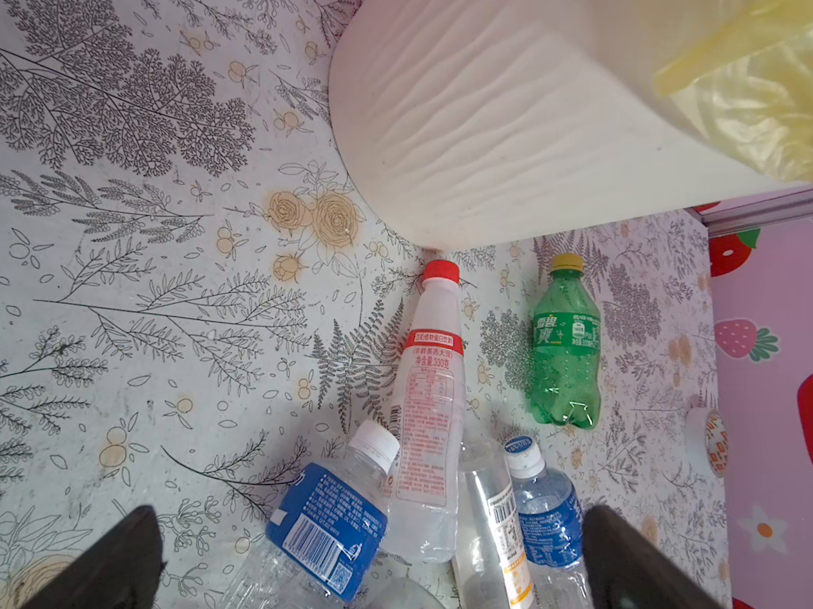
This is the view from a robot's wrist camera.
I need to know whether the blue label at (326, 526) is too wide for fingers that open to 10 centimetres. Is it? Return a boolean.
False
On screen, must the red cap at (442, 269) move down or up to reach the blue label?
down
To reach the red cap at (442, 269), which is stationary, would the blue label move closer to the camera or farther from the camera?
farther
